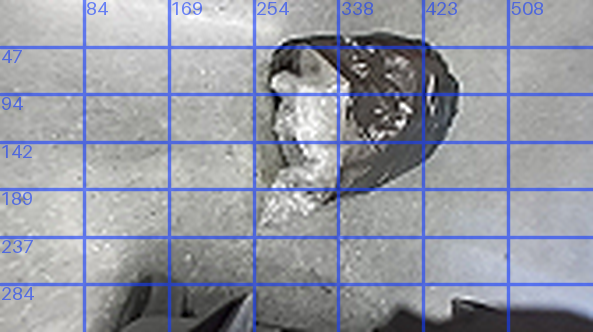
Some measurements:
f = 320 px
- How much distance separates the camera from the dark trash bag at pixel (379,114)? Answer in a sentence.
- The distance between the lens and the dark trash bag at pixel (379,114) is 51.5 cm.
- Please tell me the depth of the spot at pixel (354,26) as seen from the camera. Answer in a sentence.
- The range from the camera to the spot at pixel (354,26) is 72.5 cm.
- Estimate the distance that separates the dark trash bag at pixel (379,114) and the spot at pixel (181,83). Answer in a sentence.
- Going straight from the dark trash bag at pixel (379,114) to the spot at pixel (181,83) covers 35.3 cm.
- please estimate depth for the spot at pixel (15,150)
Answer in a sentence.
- The depth of the spot at pixel (15,150) is 48.2 cm.
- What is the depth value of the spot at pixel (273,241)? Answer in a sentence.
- The spot at pixel (273,241) appears at a camera distance of 67.8 cm.
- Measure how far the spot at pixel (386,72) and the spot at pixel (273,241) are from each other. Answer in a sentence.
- Measured point to point, the spot at pixel (386,72) and the spot at pixel (273,241) are 40.1 cm apart.
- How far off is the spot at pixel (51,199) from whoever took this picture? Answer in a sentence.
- The distance from the camera to the spot at pixel (51,199) is 50.9 cm.
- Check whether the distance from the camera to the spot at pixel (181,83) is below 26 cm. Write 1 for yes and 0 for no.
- 0
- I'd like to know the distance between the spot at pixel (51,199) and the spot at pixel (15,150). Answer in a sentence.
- The estimated distance from the spot at pixel (15,150) to the spot at pixel (51,199) is 8.8 cm.
